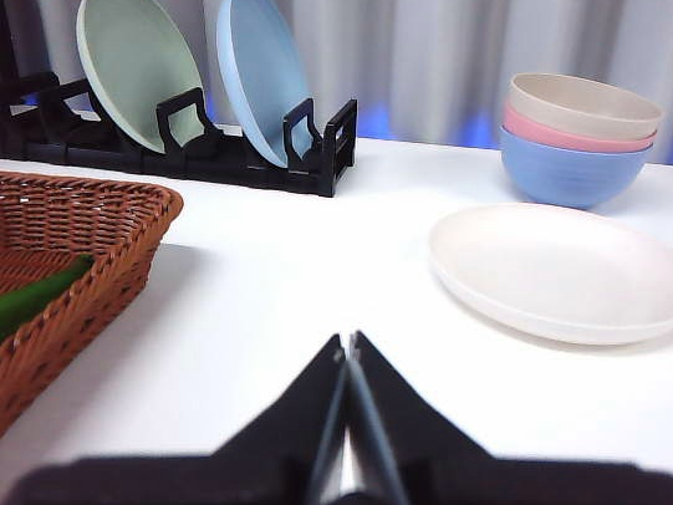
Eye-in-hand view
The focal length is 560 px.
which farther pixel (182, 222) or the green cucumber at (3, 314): pixel (182, 222)
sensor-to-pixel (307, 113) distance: 66.2 centimeters
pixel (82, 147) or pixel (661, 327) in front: pixel (661, 327)
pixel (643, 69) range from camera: 69.8 centimeters
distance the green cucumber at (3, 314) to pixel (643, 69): 73.7 centimeters
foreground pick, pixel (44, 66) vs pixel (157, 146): pixel (157, 146)
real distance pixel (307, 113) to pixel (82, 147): 26.1 centimeters
